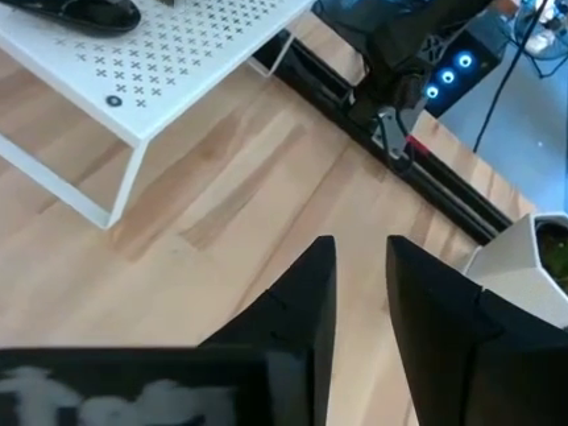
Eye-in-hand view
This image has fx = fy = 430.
[request] Homework: given the wrist camera view, must the robot's hand move up or down to point directly at the glossy black teardrop plate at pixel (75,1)? Tell me briefly.
[reply] Up, as the camera sees it.
[request] Report the distance the glossy black teardrop plate lies ahead of the fingertips along the gripper's heading. Tell me briefly.
[reply] Around 8.1 inches to go.
[request] Exercise: find the lateral displacement from the fingertips to the glossy black teardrop plate. Tell me briefly.
[reply] Best guess: 6.9 inches left.
